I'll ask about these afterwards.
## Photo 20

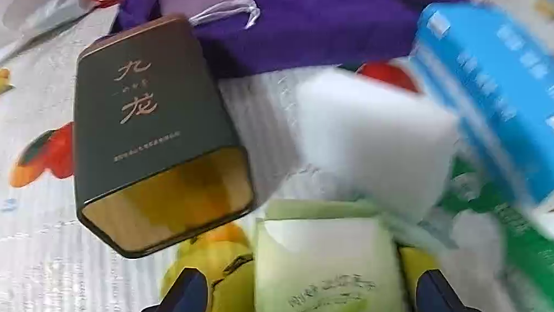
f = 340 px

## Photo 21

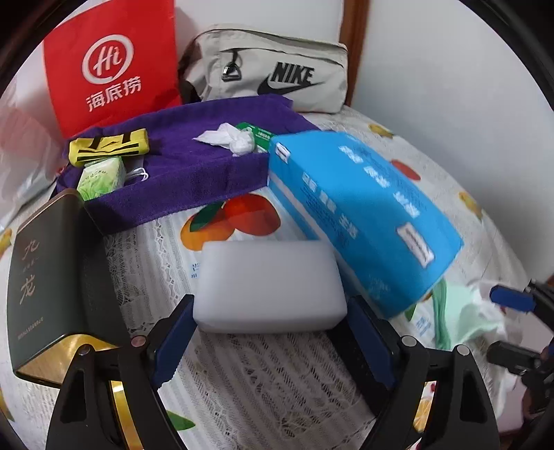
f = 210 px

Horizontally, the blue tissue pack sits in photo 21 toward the right.
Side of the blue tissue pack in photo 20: right.
